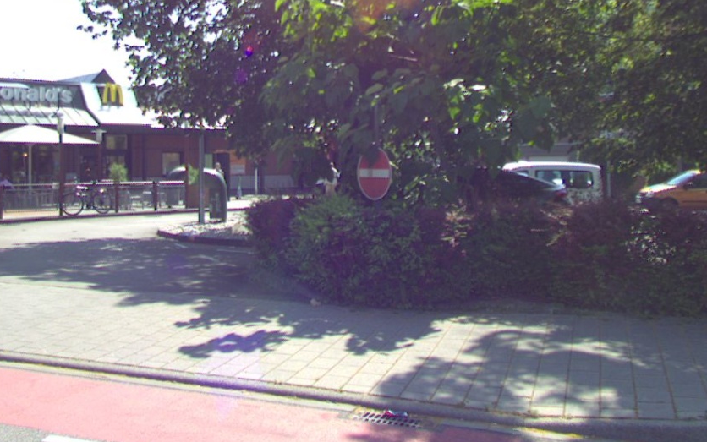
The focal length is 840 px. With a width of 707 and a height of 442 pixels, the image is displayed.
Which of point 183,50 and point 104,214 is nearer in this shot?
point 183,50

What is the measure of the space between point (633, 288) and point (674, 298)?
33 cm

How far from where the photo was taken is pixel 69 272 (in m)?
11.9

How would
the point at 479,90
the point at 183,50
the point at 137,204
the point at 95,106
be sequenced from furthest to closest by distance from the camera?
the point at 95,106 > the point at 137,204 > the point at 183,50 > the point at 479,90

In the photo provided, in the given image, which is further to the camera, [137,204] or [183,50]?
[137,204]

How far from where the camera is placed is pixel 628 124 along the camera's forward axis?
1006 cm

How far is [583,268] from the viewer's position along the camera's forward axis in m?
8.19

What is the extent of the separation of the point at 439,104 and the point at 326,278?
7.30 ft

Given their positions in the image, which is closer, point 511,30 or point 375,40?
point 375,40

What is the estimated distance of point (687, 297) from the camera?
26.1 feet

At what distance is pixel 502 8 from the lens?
11.2m

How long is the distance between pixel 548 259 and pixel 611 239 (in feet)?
3.05

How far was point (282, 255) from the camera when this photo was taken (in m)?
10.1

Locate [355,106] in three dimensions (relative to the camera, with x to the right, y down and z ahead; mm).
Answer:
(4, -1313, 10096)

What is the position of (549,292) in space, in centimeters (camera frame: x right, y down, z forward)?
(188, 67, 890)

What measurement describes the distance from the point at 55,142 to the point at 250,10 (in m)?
15.2

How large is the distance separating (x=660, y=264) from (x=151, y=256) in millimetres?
9565

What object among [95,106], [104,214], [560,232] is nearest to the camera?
[560,232]

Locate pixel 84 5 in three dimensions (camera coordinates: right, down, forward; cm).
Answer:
(-583, -454, 1742)

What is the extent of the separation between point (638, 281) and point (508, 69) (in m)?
5.87

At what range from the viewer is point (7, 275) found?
1123cm

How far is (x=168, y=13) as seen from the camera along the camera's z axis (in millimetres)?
17379

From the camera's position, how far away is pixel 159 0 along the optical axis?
57.9ft
